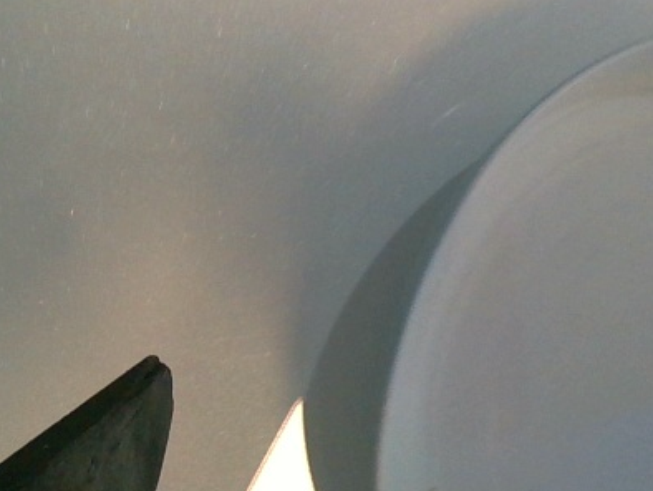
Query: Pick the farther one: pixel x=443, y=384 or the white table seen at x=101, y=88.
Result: pixel x=443, y=384
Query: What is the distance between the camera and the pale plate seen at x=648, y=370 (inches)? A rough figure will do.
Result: 7in
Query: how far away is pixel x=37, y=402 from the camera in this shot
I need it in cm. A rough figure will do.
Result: 14cm
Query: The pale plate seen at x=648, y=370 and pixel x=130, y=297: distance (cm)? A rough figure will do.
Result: 14cm
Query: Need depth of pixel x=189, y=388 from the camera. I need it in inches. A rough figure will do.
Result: 6in
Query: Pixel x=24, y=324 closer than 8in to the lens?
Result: yes
